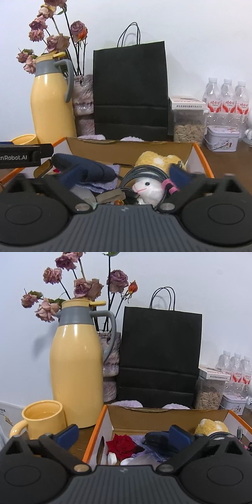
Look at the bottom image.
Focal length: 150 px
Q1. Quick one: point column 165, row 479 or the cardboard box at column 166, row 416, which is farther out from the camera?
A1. the cardboard box at column 166, row 416

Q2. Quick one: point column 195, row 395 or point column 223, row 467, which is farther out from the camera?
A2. point column 195, row 395

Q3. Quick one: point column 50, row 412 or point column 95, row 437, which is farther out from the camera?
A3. point column 50, row 412

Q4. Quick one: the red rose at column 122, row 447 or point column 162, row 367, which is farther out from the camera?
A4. point column 162, row 367

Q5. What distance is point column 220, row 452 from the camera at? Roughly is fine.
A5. 62 mm

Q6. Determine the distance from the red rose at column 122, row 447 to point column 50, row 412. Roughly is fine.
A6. 186 mm

